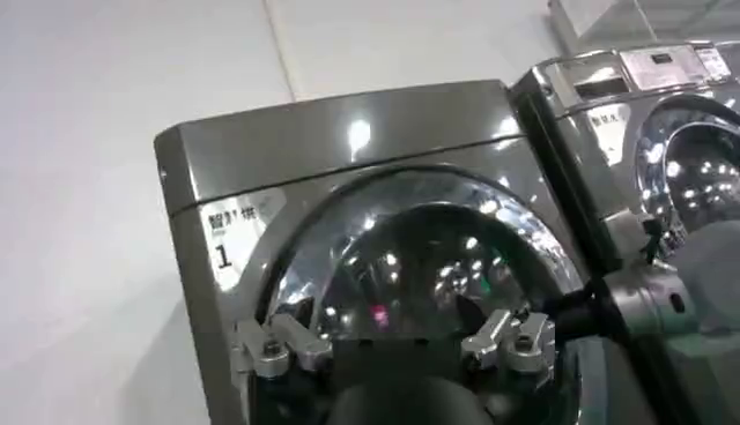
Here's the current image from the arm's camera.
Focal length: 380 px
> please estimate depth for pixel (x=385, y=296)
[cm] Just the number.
58.7
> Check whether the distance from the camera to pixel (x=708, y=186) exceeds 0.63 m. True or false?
True.
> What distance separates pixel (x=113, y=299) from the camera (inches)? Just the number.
41.9
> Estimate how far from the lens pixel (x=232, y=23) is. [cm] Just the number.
154.3
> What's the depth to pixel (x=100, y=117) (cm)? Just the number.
124.4
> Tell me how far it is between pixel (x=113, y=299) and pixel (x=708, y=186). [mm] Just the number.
1588
